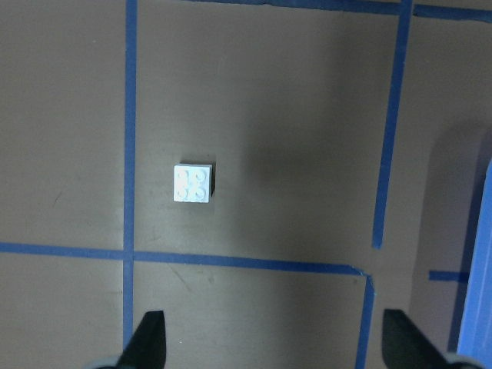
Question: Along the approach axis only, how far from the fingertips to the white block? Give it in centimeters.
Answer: 16.6

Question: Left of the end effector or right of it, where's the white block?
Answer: left

